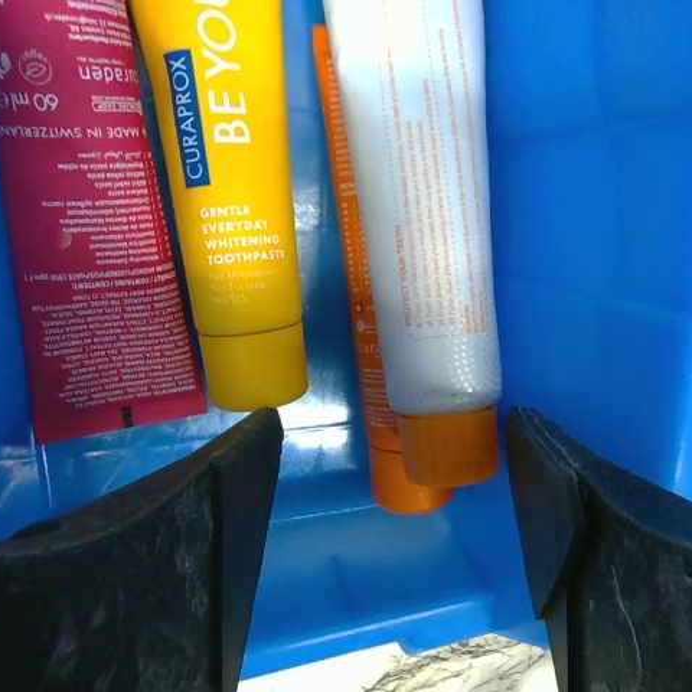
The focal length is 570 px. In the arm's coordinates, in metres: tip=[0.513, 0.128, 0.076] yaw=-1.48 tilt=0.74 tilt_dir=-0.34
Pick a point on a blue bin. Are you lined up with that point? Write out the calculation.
Blue bin: pixel (684, 147)
Spot straight below the gripper: (389, 414)
Offset right in the image ≈ 0.040 m
Offset up in the image ≈ 0.064 m
Image right, in the arm's axes = (cos(yaw), sin(yaw)) = (cos(-1.48), sin(-1.48)) = (0.091, -0.996)
Image up, in the arm's axes = (-sin(yaw), cos(yaw)) = (0.996, 0.091)
Move = offset right · image right + offset up · image up = 0.040 · (0.091, -0.996) + 0.064 · (0.996, 0.091) = (0.067, -0.034) m
New position = tip + move = (0.513, 0.128) + (0.067, -0.034) = (0.580, 0.094) m
Distance to move = √(0.067² + (-0.034)²) = 0.075 m
Lined up (within 0.02 m)? 0.075 ≥ 0.02, so no
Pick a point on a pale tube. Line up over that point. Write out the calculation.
Pale tube: pixel (408, 56)
Spot straight below the gripper: (389, 414)
Offset right in the image ≈ 0.012 m
Offset up in the image ≈ 0.093 m
Image right, in the arm's axes = (cos(yaw), sin(yaw)) = (cos(-1.48), sin(-1.48)) = (0.091, -0.996)
Image up, in the arm's axes = (-sin(yaw), cos(yaw)) = (0.996, 0.091)
Move = offset right · image right + offset up · image up = 0.012 · (0.091, -0.996) + 0.093 · (0.996, 0.091) = (0.094, -0.003) m
New position = tip + move = (0.513, 0.128) + (0.094, -0.003) = (0.607, 0.125) m
Distance to move = √(0.094² + (-0.003)²) = 0.094 m
Lined up already (within 0.02 m)? 0.094 ≥ 0.02, so no
